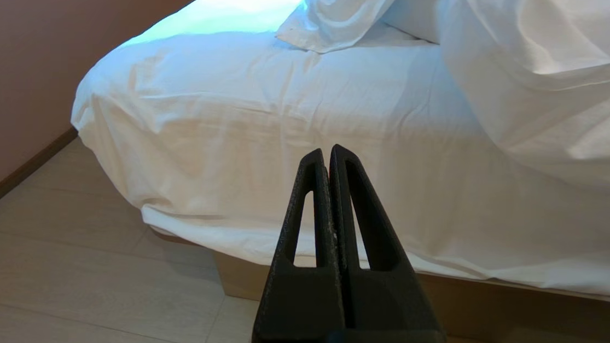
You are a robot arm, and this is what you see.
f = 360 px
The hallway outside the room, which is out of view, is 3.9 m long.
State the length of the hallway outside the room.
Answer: 3.9 m
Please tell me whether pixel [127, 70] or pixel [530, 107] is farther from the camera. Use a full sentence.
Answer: Given pixel [127, 70] and pixel [530, 107], the farther one from the lens is pixel [127, 70].
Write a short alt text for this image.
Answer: A black gripper points toward a bed covered with rumpled white sheets.
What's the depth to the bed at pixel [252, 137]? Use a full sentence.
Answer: The distance between the lens and the bed at pixel [252, 137] is 49.5 centimetres.
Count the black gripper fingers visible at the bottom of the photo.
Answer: two
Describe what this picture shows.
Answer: A black two-fingered gripper is in front of a bed with a draped white sheet and loose white bedding, with a pale floor and part of a wall visible on the left.
